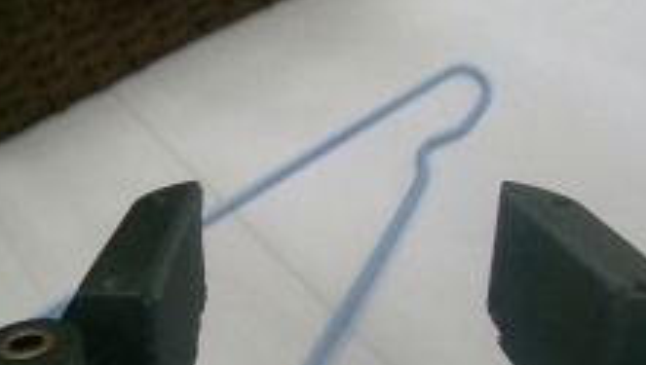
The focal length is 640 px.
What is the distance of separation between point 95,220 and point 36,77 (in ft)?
0.328

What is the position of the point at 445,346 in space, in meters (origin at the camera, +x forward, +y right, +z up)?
(0.241, 0.046, -0.062)

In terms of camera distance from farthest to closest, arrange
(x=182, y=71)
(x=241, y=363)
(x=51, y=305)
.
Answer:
(x=182, y=71) → (x=51, y=305) → (x=241, y=363)

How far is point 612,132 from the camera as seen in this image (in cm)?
31.3

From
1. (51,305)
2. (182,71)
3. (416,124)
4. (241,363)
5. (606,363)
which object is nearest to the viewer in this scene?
(606,363)

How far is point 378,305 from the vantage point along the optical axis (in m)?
0.256

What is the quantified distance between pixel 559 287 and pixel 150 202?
2.32 inches

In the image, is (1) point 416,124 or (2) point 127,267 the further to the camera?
(1) point 416,124

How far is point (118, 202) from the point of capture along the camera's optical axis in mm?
311

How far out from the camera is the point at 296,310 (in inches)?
10.16

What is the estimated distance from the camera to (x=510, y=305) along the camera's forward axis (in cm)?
9.9

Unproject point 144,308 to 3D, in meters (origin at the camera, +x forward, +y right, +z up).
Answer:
(0.070, -0.020, -0.014)

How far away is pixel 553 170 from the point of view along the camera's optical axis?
29.9 cm

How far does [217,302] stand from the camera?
26.5 centimetres

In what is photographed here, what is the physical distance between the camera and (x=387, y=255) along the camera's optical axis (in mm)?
274

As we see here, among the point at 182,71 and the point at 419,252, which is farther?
the point at 182,71

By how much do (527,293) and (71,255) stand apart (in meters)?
0.246

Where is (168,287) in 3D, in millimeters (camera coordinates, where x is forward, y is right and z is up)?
(76, -19, -13)

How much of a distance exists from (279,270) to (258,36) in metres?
0.184

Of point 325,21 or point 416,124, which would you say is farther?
point 325,21

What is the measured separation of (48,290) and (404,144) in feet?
0.598

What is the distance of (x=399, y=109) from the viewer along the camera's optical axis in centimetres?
34.0

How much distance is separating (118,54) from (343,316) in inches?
8.59
